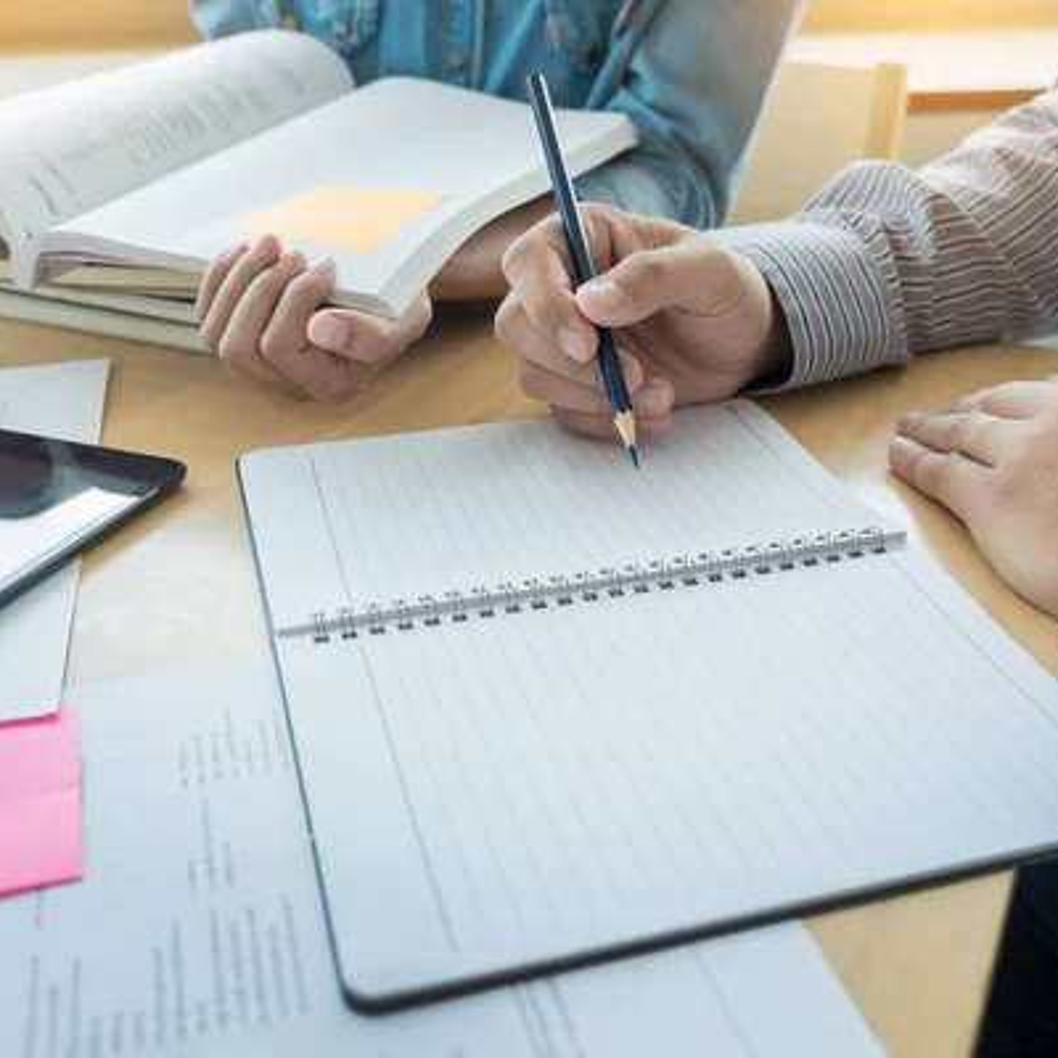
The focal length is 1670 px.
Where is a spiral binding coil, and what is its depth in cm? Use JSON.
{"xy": [596, 585], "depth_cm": 58.1}
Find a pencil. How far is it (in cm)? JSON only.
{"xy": [583, 263], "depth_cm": 68.4}
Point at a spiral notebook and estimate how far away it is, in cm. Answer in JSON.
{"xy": [638, 696], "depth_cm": 52.4}
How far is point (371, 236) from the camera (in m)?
0.749
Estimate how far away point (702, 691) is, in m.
0.526
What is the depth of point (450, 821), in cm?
48.1
